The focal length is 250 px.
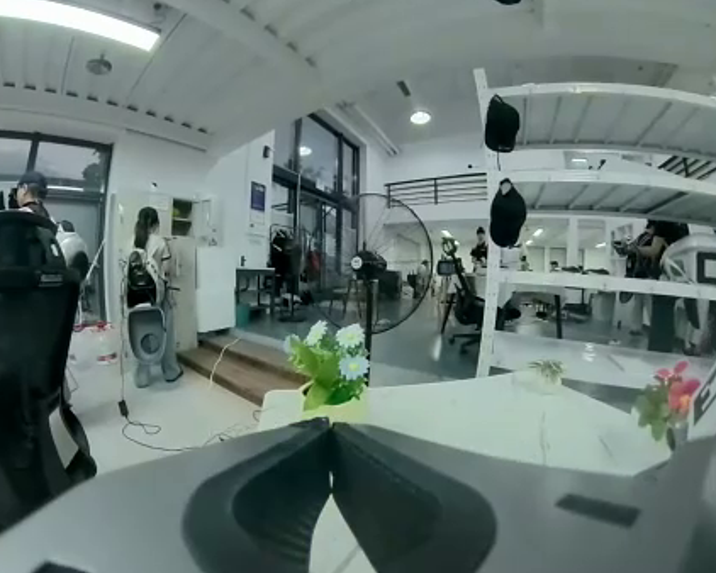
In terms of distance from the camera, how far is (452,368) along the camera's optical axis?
1.879 metres

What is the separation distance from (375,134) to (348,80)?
5.384 m

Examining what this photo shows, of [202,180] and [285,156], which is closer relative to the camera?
[202,180]

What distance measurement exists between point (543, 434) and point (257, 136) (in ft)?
10.964

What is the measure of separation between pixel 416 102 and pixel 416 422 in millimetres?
6821

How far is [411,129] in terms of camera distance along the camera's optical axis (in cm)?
648.8

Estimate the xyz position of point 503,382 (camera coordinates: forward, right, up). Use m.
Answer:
(0.534, 0.340, -0.216)

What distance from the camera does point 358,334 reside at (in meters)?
0.316

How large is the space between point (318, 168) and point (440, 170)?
343.5 centimetres

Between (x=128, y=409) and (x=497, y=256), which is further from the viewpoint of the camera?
(x=128, y=409)

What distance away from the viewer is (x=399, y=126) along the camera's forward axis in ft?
20.971

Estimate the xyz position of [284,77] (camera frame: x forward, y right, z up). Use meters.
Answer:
(1.983, -0.641, 1.999)

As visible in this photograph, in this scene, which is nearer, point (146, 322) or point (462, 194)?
point (146, 322)

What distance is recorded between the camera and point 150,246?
1.712 metres

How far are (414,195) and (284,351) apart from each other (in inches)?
253.97

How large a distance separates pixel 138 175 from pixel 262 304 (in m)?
2.514

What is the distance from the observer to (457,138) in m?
6.393

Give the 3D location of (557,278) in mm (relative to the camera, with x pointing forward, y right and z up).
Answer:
(892, 789, 39)

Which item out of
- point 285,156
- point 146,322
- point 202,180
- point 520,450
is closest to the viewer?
point 520,450

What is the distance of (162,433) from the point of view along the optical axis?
1234 mm

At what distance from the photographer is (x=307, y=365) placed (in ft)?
1.086

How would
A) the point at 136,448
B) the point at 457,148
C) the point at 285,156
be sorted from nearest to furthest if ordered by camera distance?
the point at 136,448 < the point at 285,156 < the point at 457,148

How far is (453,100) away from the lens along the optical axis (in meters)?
5.079
